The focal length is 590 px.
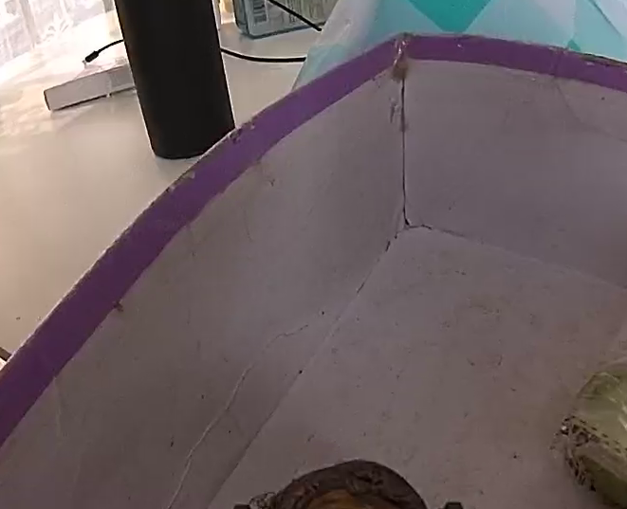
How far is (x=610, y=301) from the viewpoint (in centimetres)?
27.3

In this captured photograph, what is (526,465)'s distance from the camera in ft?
0.698

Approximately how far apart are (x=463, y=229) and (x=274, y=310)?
0.422 ft

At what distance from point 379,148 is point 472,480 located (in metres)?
0.159

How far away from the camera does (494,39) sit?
25.0 centimetres

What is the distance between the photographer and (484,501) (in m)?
0.204

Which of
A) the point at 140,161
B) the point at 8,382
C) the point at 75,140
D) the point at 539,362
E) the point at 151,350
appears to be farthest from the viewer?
the point at 75,140

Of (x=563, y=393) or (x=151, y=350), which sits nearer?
(x=151, y=350)

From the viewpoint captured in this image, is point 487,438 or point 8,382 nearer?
point 8,382

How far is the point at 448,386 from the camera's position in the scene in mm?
249

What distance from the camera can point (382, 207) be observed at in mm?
304

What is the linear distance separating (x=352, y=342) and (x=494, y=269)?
0.088 meters

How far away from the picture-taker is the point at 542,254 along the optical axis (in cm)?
30.0

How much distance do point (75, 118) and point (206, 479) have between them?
1.428ft

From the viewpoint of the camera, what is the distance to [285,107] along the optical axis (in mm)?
220

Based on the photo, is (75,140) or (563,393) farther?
(75,140)

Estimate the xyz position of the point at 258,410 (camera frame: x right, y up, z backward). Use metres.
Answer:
(-0.024, -0.066, -0.242)

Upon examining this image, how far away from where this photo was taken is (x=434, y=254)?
1.031 ft

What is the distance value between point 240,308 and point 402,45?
0.142 meters

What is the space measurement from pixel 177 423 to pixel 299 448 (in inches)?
2.33

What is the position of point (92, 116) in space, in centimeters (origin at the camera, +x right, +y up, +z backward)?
(-21.1, 14.1, -53.0)

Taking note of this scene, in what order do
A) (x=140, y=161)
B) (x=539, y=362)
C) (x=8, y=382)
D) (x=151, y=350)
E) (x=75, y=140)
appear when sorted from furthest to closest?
1. (x=75, y=140)
2. (x=140, y=161)
3. (x=539, y=362)
4. (x=151, y=350)
5. (x=8, y=382)

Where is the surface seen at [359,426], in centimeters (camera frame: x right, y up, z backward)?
(1.9, -7.2, -24.0)
